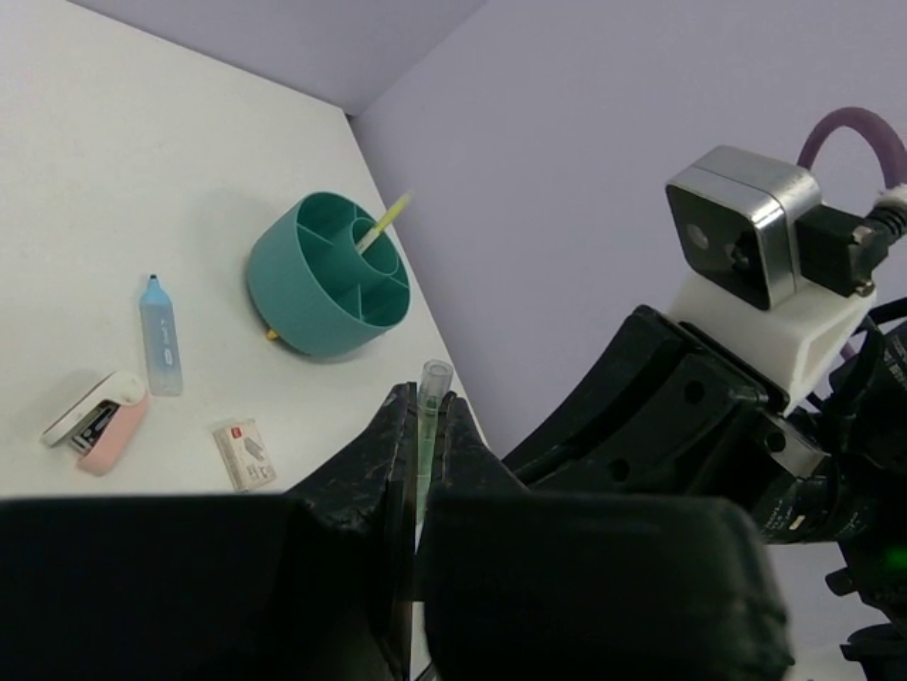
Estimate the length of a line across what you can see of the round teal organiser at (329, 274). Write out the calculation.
True size ≈ 13.7 cm
Edges: (277, 221), (375, 337)
Size in pixels = √((375 − 277)² + (337 − 221)²) = 152 px
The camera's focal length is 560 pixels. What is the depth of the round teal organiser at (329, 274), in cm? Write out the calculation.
Depth = focal length × true size ÷ size in pixels = 560 × 13.7 ÷ 152 = 50.5 cm
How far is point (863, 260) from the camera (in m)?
0.15
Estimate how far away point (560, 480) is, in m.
0.18
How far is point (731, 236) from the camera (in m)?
0.17
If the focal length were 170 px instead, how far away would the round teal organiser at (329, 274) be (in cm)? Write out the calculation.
Depth = focal length × true size ÷ size in pixels = 170 × 13.7 ÷ 152 = 15.3 cm
